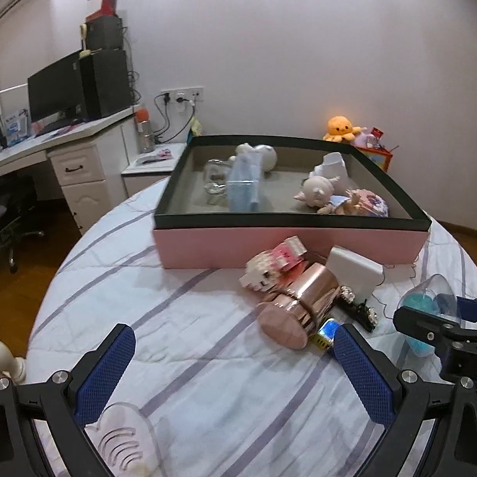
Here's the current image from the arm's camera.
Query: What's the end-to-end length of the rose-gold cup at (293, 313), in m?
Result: about 0.066 metres
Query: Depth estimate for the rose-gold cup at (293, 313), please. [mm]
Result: about 146 millimetres
